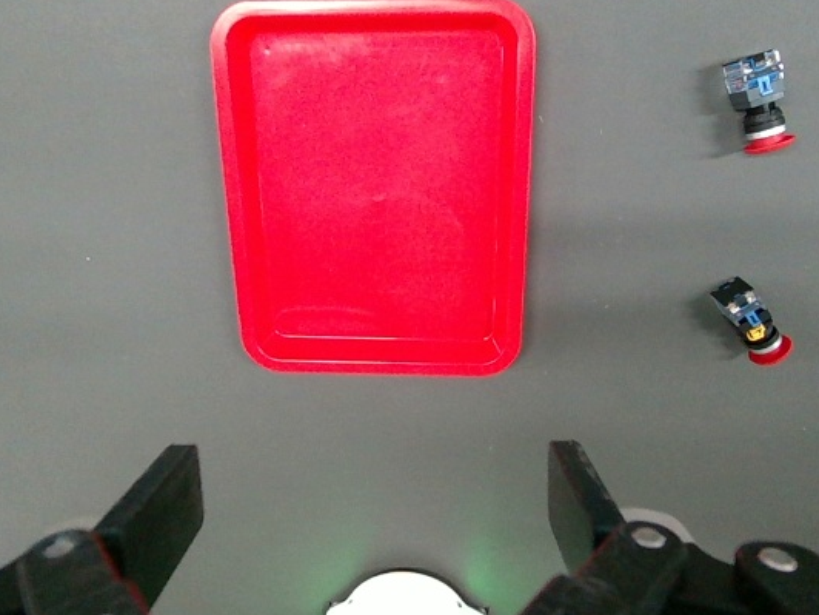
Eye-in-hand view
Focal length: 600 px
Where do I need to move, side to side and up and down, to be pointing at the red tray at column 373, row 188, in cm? left: 2.7, up: 9.0
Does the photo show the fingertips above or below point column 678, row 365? below
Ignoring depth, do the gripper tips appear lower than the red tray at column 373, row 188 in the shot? yes
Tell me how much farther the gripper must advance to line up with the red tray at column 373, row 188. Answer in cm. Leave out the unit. 38.4
